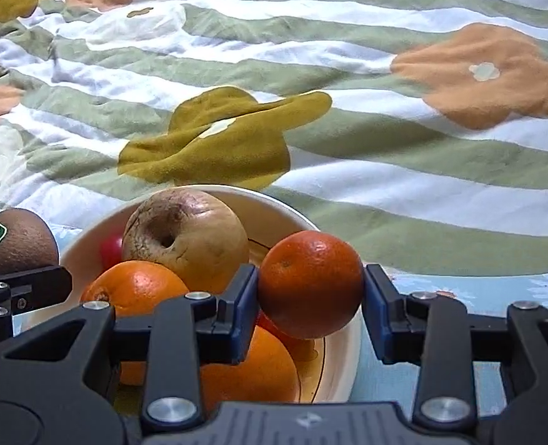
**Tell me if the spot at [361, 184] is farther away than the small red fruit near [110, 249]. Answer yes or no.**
Yes.

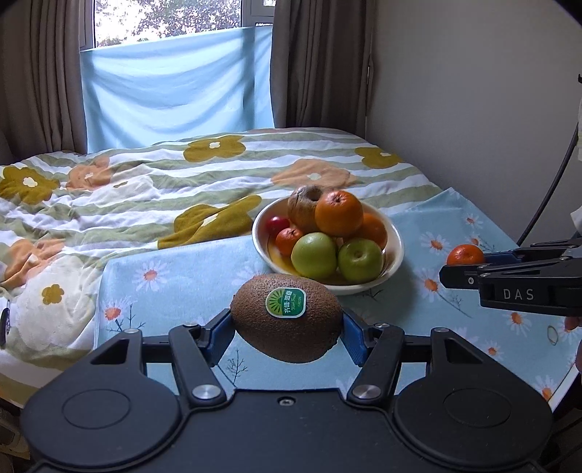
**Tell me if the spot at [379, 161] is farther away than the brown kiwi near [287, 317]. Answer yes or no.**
Yes.

